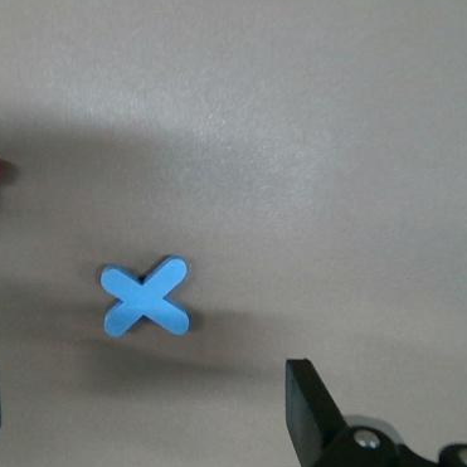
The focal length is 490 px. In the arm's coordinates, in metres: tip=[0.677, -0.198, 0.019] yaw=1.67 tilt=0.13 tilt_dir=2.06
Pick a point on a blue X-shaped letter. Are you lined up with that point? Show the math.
Blue X-shaped letter: pixel (142, 298)
Where the gripper would land: (139, 343)
Error right in the picture ≈ 0.001 m
Error up in the picture ≈ 0.020 m
Picture right, in the arm's axes = (cos(yaw), sin(yaw)) = (cos(1.67), sin(1.67)) = (-0.099, 0.995)
Picture up, in the arm's axes = (-sin(yaw), cos(yaw)) = (-0.995, -0.099)
Move = error right · picture right + error up · picture up = 0.001 · (-0.099, 0.995) + 0.020 · (-0.995, -0.099) = (-0.020, -0.001) m
New position = tip + move = (0.677, -0.198) + (-0.020, -0.001) = (0.657, -0.199) m
Distance to move = √((-0.020)² + (-0.001)²) = 0.02002 m
Lined up (within 0.02 m)? 0.02002 ≥ 0.02, so no
